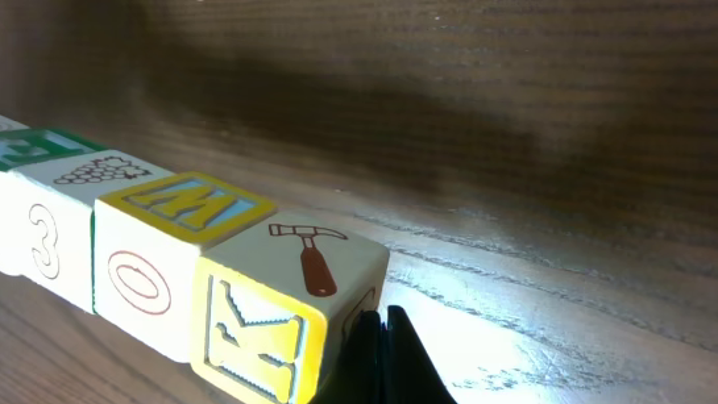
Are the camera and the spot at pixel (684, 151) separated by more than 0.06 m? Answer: yes
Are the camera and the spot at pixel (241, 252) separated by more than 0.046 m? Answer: yes
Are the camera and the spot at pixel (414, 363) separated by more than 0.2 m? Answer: no
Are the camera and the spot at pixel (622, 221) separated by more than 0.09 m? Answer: yes
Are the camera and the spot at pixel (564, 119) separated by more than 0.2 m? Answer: no
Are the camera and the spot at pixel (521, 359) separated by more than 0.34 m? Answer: no
